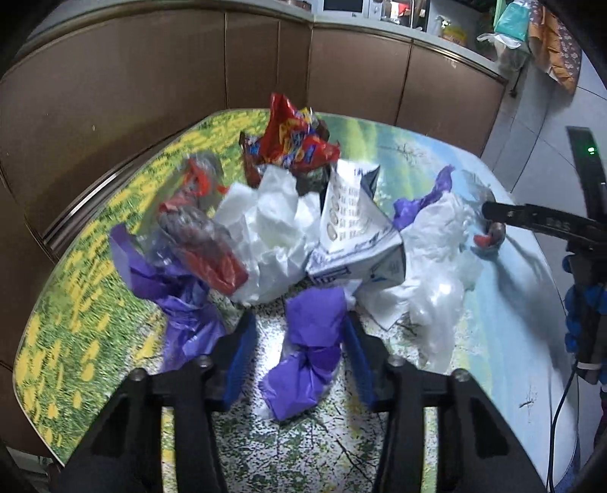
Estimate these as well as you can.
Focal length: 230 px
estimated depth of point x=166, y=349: 9.9 cm
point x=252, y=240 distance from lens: 11.6 cm
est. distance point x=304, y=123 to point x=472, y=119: 105.7 cm
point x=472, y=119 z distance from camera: 69.6 cm
